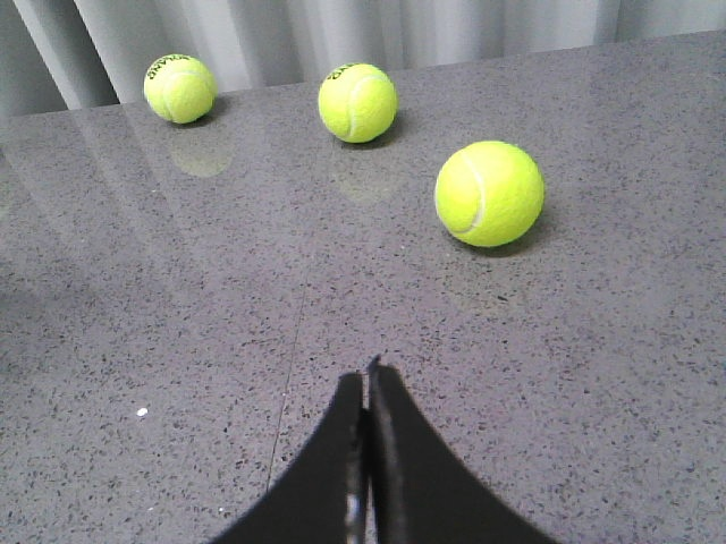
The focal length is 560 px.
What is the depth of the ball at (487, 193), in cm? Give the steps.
Real size ~ 6.6 cm
Edge pixels: (435, 193), (543, 193)
Size in pixels = 543 - 435 = 108 px
Distance from the camera = focal length * real size / size in pixels = 560 * 6.6 / 108 = 34.2 cm
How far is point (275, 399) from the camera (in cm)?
29.9
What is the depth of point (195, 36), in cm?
60.8
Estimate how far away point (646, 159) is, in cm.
41.8
